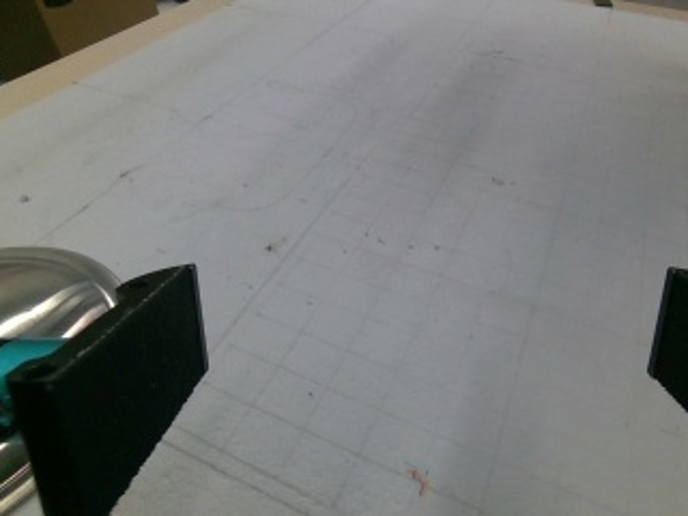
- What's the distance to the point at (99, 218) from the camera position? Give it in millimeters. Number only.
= 273
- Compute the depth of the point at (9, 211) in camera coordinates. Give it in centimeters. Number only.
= 27.9
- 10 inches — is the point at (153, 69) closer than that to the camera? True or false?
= false
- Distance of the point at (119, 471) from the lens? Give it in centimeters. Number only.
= 7.0
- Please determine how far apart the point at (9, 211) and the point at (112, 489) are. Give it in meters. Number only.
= 0.269
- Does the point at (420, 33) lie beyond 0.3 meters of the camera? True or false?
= true
